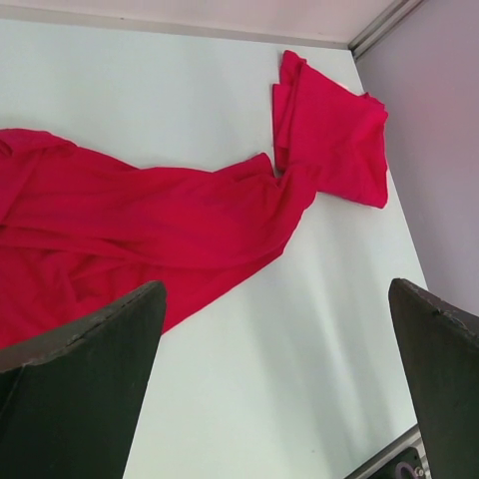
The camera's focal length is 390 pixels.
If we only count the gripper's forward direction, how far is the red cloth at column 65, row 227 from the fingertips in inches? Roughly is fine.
8 inches

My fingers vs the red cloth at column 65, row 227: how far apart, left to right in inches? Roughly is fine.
left 9 inches

